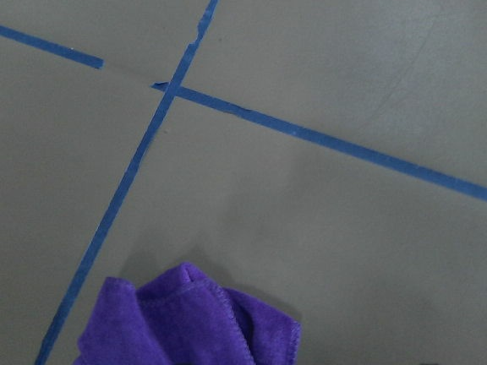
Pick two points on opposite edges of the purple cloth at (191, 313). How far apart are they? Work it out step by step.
Real size: about 12.9 cm
Opposite edges: (92, 313), (283, 313)
Size in pixels = 283 - 92 = 191 px
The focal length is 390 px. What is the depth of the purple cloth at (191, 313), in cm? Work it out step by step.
Distance from the camera = focal length * real size / size in pixels = 390 * 12.9 / 191 = 26.3 cm
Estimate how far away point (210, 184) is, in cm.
31.0
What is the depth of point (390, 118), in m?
0.31
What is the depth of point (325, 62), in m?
0.33
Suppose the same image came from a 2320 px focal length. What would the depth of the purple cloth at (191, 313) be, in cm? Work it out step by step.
Distance from the camera = focal length * real size / size in pixels = 2320 * 12.9 / 191 = 156.7 cm
